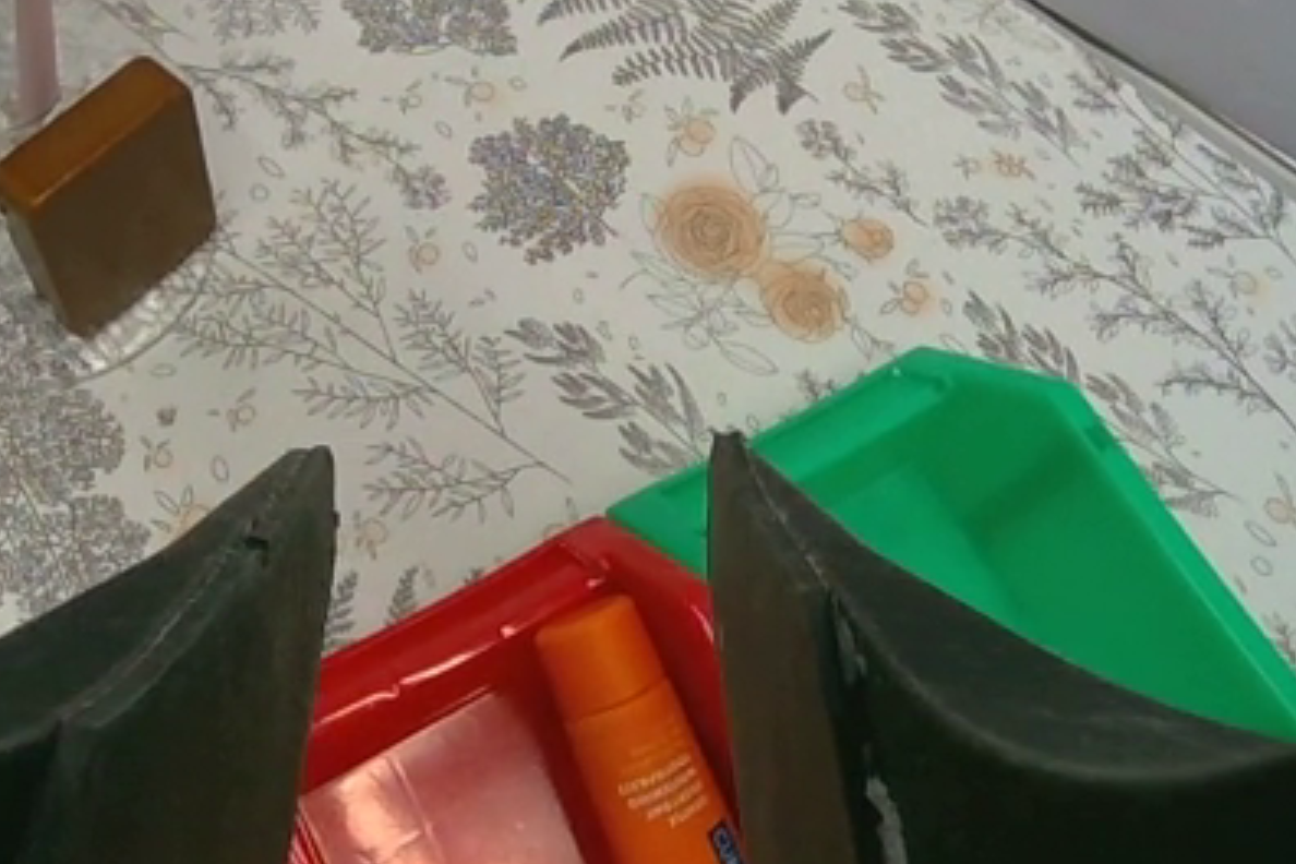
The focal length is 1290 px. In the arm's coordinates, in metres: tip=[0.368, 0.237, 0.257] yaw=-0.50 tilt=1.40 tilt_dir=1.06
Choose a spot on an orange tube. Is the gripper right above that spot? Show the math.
Orange tube: at (666, 819)
Spot straight below the gripper: (434, 811)
Gap right in the image ≈ 0.056 m
Gap up in the image ≈ -0.007 m
Image right, in the arm's axes = (cos(yaw), sin(yaw)) = (cos(-0.50), sin(-0.50)) = (0.878, -0.479)
Image up, in the arm's axes = (-sin(yaw), cos(yaw)) = (0.479, 0.878)
Move = gap right × image right + gap up × image up = 0.056 × (0.878, -0.479) + (-0.007) × (0.479, 0.878) = (0.046, -0.033) m
Target = tip + move = (0.368, 0.237) + (0.046, -0.033) = (0.414, 0.204) m
Length of the move = √(0.046² + (-0.033)²) = 0.057 m
Lined up (within 0.02 m)? 0.057 ≥ 0.02, so no
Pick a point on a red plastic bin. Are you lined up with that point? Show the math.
Red plastic bin: at (446, 823)
Spot straight below the gripper: (434, 811)
Gap right in the image ≈ 0.004 m
Gap up in the image ≈ -0.003 m
Image right, in the arm's axes = (cos(yaw), sin(yaw)) = (cos(-0.50), sin(-0.50)) = (0.878, -0.479)
Image up, in the arm's axes = (-sin(yaw), cos(yaw)) = (0.479, 0.878)
Move = gap right × image right + gap up × image up = 0.004 × (0.878, -0.479) + (-0.003) × (0.479, 0.878) = (0.002, -0.005) m
Target = tip + move = (0.368, 0.237) + (0.002, -0.005) = (0.370, 0.232) m
Length of the move = √(0.002² + (-0.005)²) = 0.005 m
Lined up (within 0.02 m)? 0.005 < 0.02, so yes
